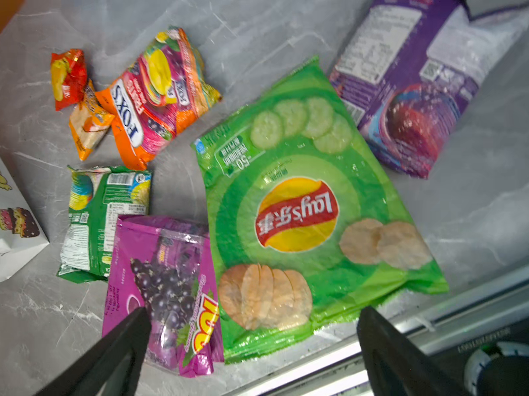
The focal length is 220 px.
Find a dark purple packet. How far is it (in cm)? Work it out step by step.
Location: (424, 86)
Edge pixels: (367, 16), (477, 91)
Apparent size = √((477 − 367)² + (91 − 16)²) = 133 px
Actual size ≈ 11.2 cm
Depth = focal length × actual size / apparent size = 220 × 11.2 / 133 = 18.5 cm
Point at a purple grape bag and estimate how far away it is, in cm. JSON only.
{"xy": [166, 284], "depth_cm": 22.3}
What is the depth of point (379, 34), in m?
0.20
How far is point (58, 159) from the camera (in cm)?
36.9
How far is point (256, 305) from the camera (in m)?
0.18
